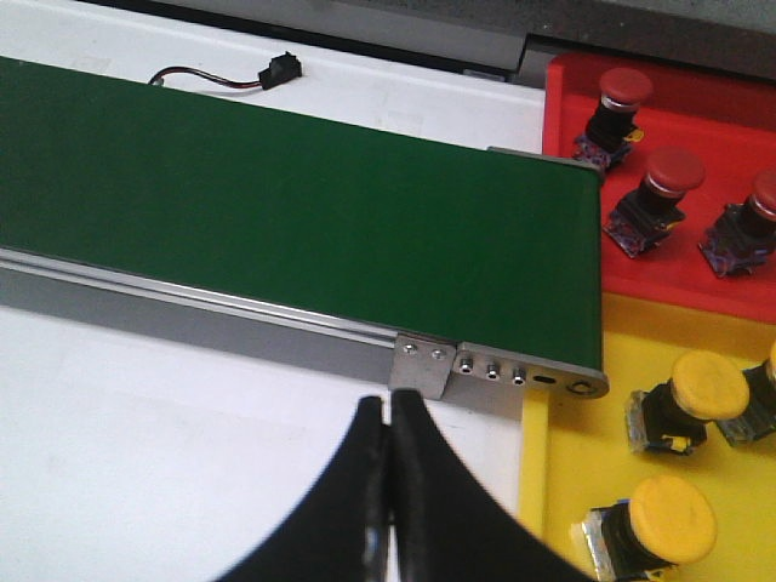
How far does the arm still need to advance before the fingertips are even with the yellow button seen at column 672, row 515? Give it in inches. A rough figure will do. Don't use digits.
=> Four inches
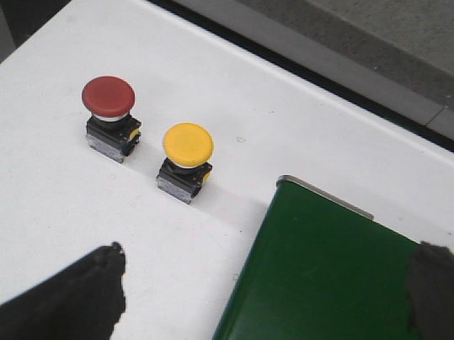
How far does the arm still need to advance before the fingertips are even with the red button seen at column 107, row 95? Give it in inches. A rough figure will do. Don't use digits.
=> Nine inches
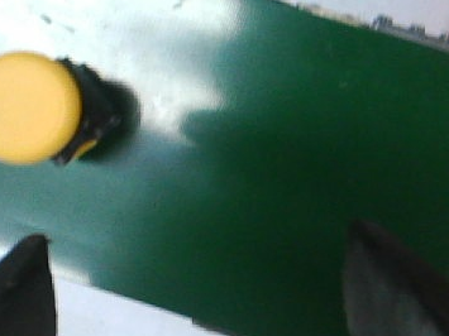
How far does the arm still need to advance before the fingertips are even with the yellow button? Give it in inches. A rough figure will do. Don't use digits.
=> Four inches
